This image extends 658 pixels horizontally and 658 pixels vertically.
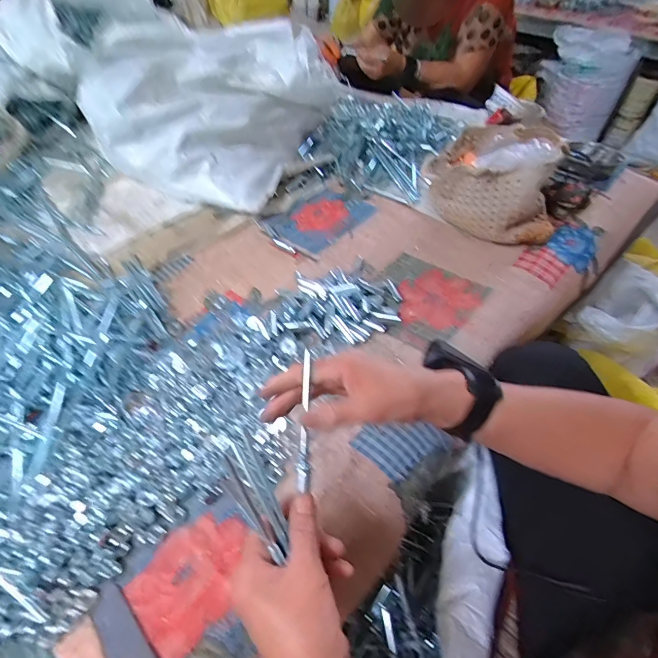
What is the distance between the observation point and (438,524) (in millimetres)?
618

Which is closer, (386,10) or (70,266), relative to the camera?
(70,266)

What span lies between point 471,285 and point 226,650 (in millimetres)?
506

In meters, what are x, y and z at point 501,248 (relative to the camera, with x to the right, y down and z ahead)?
(0.280, -0.132, 0.632)

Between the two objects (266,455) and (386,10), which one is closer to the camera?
(266,455)

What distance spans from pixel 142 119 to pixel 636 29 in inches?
98.63

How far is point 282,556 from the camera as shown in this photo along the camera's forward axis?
289mm

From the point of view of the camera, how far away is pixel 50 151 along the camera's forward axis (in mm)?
847

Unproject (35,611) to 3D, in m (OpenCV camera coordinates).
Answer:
(-0.232, 0.223, 0.316)

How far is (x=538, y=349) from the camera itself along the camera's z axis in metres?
0.48

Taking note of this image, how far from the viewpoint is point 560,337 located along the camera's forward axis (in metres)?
0.89

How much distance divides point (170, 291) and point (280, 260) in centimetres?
17.4

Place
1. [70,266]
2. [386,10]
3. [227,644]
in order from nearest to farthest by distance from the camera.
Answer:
[227,644] → [70,266] → [386,10]

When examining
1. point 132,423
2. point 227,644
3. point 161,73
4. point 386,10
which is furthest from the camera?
point 386,10

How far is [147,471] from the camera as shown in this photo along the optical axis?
394mm

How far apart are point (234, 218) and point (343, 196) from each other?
0.22 metres

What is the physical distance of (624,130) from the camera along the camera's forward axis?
209.8 cm

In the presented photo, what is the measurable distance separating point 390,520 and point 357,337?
0.22 metres

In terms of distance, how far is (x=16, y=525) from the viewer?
13.78 inches

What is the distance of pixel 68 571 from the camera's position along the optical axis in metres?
0.33

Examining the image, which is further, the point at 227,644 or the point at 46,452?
the point at 46,452

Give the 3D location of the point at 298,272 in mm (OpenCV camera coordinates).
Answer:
(-46, -86, 595)

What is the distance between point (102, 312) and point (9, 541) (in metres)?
0.27
